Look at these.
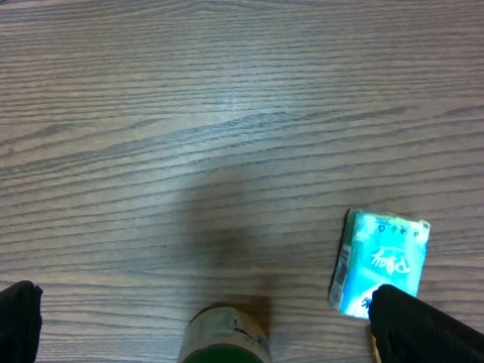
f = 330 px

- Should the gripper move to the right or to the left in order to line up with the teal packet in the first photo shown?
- Right.
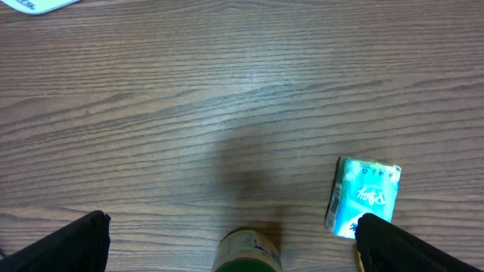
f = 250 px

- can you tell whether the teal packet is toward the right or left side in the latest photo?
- Right.
